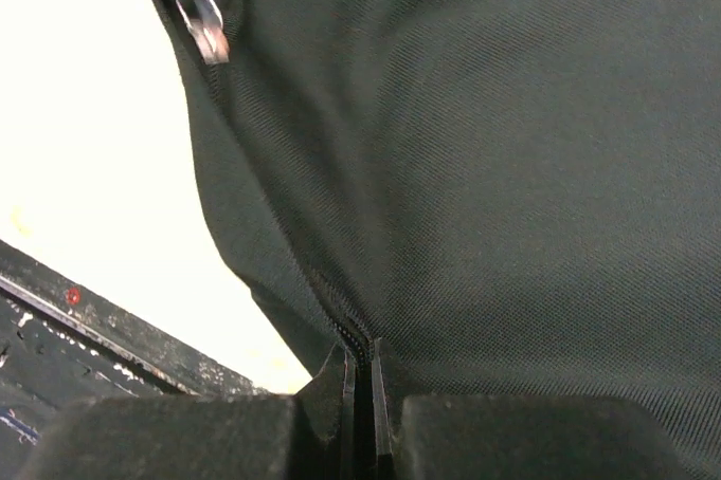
how far sideways is the bag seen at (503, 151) from the tool tip
right: 1.9 inches
Given the gripper's current pointing direction, how far ahead of the fingertips is the bag?
2.0 inches
